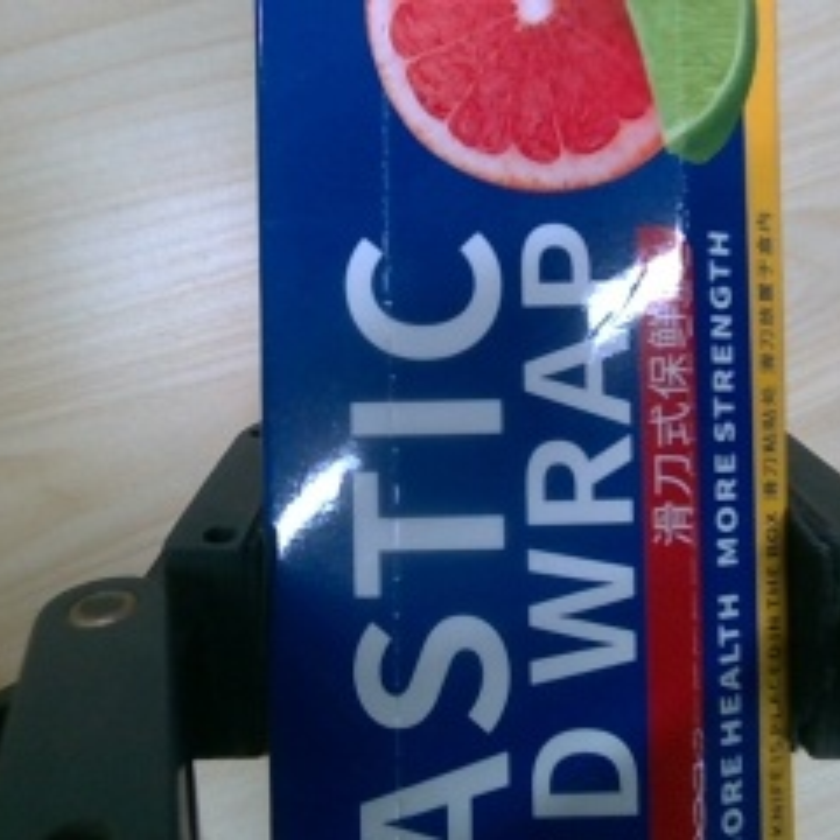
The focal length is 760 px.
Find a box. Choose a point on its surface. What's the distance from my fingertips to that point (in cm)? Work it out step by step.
Where the fingertips would meet: at (495, 470), depth ~ 11.4 cm
Box: at (519, 201), depth ~ 7.8 cm
Forward = object depth - fingertip depth = 7.8 - 11.4 = -3.6 cm
Right of the fingertips ~ -0.1 cm
Down from the fingertips ~ -3.0 cm
Total distance = sqrt(forward**2 + right**2 + down**2) = sqrt((-3.6)**2 + (-0.1)**2 + (-3.0)**2) = 4.7 cm
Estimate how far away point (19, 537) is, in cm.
22.3
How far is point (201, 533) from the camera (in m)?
0.075
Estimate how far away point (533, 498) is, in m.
0.077
